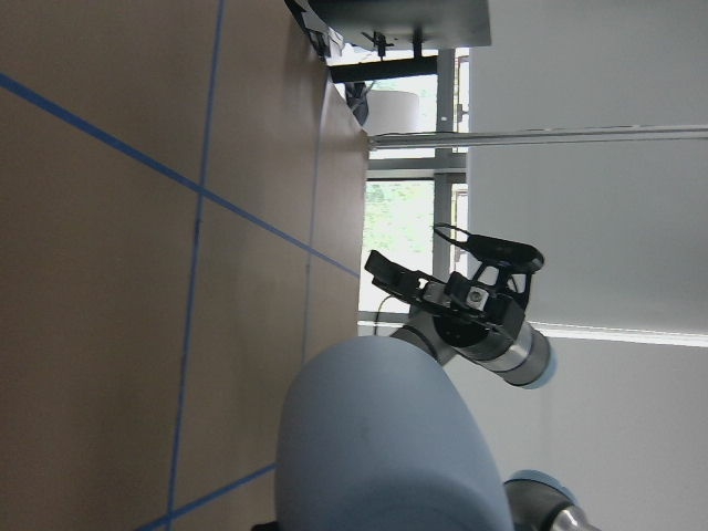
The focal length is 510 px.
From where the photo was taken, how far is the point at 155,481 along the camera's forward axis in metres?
0.625

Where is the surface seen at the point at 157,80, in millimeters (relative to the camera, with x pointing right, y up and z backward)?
(-237, 227, -621)

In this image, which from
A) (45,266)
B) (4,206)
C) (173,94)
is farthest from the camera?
(173,94)

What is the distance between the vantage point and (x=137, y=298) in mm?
598

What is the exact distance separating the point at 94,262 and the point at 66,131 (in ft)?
0.429

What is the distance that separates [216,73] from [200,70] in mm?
29

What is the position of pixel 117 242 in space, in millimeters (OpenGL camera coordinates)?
(-258, 27, -561)

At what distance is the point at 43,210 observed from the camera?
0.457m

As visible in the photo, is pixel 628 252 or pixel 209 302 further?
pixel 628 252

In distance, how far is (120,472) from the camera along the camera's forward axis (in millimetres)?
564

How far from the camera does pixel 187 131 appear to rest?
680mm

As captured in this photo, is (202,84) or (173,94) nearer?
(173,94)

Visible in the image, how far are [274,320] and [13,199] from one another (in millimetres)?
538

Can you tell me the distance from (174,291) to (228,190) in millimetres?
185

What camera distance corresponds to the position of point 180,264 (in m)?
0.683

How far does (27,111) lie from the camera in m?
0.435

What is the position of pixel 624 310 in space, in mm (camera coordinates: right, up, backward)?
(993, -156, -1884)

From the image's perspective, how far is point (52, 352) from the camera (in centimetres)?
47.3

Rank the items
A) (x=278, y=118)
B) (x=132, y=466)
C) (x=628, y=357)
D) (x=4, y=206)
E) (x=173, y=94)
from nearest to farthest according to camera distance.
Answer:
(x=4, y=206)
(x=132, y=466)
(x=173, y=94)
(x=278, y=118)
(x=628, y=357)

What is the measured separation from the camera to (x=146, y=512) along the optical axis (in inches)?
23.79

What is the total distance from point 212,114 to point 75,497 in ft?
1.636

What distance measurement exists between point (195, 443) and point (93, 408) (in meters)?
0.204

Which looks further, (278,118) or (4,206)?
(278,118)
